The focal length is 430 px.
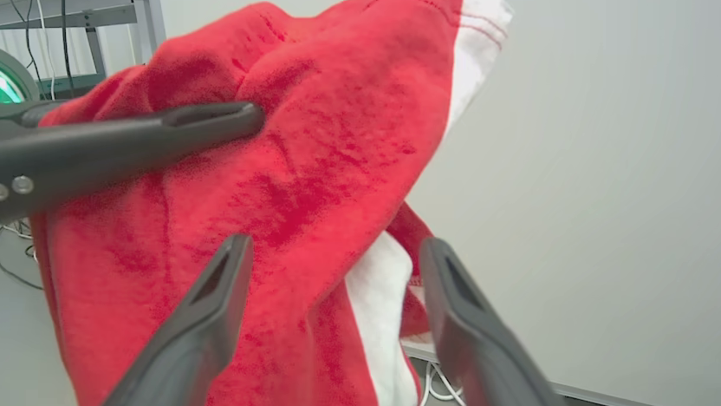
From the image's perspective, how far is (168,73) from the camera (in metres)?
0.116

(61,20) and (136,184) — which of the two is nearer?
(136,184)

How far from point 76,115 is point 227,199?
4.7 cm

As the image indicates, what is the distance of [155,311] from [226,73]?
0.073 metres

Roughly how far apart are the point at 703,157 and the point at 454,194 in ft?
0.959

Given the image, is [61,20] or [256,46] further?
[61,20]

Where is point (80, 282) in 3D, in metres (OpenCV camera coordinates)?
(-0.081, 0.023, 0.117)

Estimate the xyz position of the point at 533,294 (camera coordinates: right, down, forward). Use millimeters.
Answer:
(254, 136, 630)

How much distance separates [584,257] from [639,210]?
0.298 ft

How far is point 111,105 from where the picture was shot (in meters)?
0.112

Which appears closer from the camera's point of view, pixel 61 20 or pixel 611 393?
pixel 611 393

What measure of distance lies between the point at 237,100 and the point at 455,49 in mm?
73

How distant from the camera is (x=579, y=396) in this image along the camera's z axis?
65.6cm

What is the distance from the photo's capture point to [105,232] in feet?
0.391

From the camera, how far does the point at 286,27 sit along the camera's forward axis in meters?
0.147

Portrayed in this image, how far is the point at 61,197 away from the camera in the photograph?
10.5cm

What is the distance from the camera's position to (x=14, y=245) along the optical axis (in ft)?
4.438

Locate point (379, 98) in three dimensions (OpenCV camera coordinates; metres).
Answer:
(0.006, -0.031, 0.129)

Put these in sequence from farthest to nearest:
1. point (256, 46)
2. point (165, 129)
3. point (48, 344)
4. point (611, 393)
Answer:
1. point (48, 344)
2. point (611, 393)
3. point (256, 46)
4. point (165, 129)

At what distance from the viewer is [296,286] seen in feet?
0.377

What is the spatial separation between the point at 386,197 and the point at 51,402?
36.12 inches

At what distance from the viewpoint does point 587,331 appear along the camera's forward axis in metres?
0.618

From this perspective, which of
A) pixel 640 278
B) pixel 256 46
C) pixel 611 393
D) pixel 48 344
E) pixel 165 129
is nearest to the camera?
pixel 165 129
